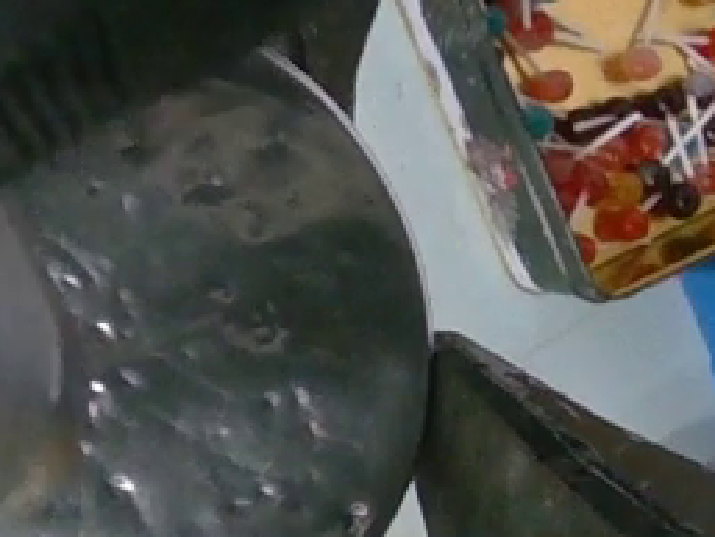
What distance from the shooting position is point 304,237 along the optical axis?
0.137 metres

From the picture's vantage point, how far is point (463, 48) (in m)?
0.460

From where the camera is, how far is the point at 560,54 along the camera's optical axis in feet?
1.660

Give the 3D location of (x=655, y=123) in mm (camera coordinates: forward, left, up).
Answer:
(516, -114, 58)

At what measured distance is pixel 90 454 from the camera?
136mm

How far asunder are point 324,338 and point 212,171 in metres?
0.023

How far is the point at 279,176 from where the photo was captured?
0.136m

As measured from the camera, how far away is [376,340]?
0.139m

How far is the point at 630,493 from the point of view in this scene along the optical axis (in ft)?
0.329

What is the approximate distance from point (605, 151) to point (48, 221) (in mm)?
398

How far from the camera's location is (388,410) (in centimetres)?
14.0

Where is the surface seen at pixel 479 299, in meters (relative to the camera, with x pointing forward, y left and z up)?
(0.506, -0.046, -0.012)

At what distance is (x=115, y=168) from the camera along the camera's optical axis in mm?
133

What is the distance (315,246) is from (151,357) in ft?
0.073

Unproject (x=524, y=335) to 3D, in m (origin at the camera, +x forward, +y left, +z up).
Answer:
(0.514, -0.064, -0.026)
